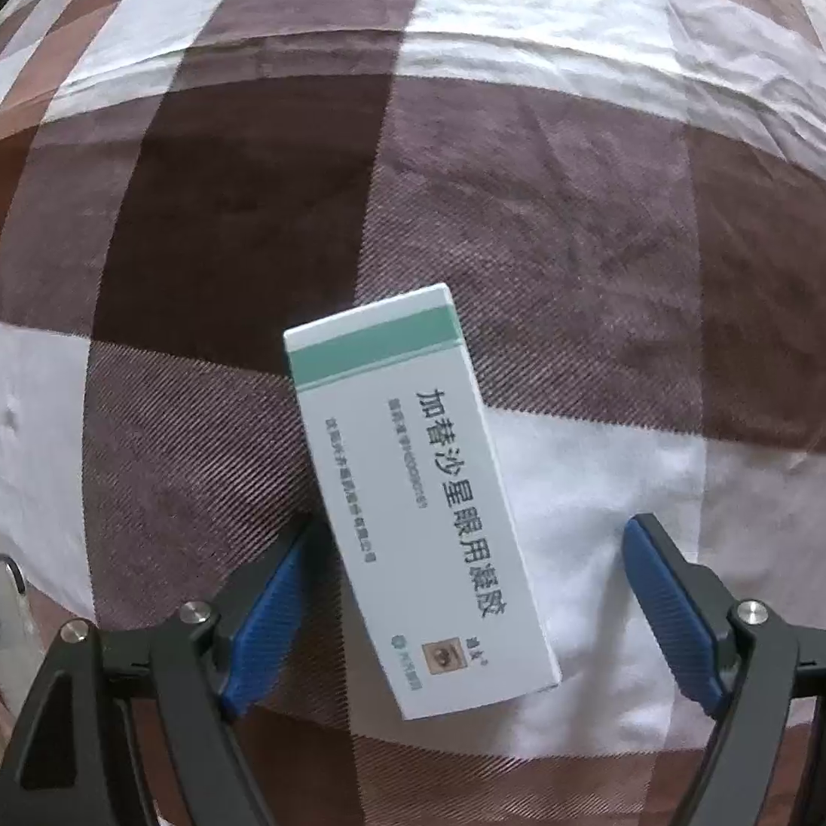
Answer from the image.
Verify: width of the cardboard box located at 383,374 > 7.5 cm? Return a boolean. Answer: False
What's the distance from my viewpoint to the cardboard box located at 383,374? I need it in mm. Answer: 83 mm.
